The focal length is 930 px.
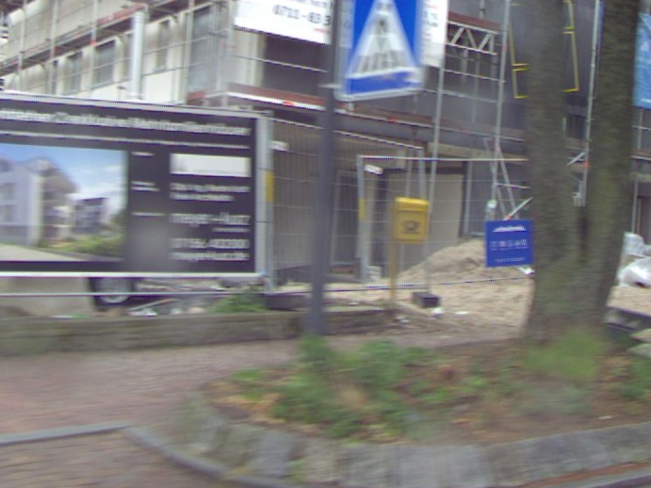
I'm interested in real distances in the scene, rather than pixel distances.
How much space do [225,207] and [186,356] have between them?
213 centimetres

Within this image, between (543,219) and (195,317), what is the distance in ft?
10.8

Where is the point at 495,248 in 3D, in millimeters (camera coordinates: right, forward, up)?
(2656, 14985, -59)

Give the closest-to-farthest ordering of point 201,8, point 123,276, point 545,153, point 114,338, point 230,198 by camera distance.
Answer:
point 545,153, point 114,338, point 230,198, point 123,276, point 201,8

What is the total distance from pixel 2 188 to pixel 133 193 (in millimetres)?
1253

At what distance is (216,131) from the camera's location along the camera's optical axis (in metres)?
9.43

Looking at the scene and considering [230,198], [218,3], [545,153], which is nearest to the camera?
[545,153]

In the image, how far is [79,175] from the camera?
869 centimetres

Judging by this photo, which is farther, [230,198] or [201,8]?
[201,8]

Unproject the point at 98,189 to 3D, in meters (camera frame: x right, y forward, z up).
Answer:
(-2.21, 8.80, 0.51)

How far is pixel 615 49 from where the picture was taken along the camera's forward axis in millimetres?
7537

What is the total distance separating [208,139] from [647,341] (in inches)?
178

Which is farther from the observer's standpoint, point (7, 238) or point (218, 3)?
point (218, 3)

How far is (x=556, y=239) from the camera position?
7.53 m

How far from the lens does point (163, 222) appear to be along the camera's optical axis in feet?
29.9

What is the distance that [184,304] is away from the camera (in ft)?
29.6

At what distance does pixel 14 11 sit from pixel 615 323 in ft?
88.4

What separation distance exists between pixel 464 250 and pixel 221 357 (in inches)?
330

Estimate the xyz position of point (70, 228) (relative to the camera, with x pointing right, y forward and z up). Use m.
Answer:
(-2.43, 8.65, 0.15)

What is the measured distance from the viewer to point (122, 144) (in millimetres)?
8901

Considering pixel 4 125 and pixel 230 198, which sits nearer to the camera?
pixel 4 125

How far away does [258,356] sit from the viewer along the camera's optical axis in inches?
309

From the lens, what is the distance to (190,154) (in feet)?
30.3
